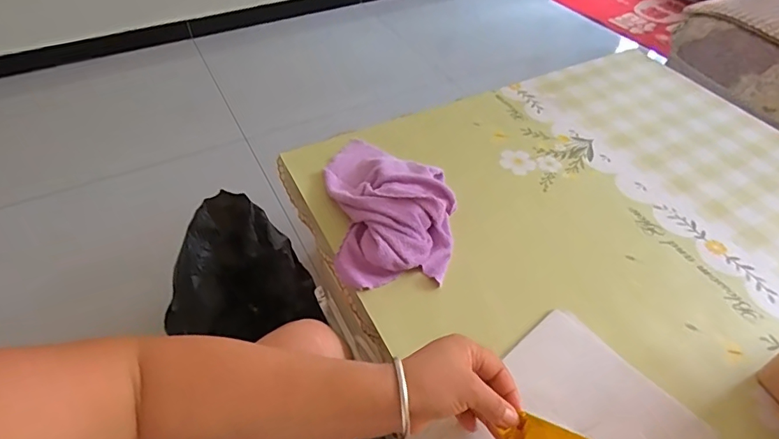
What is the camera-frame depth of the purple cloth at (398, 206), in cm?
64.5
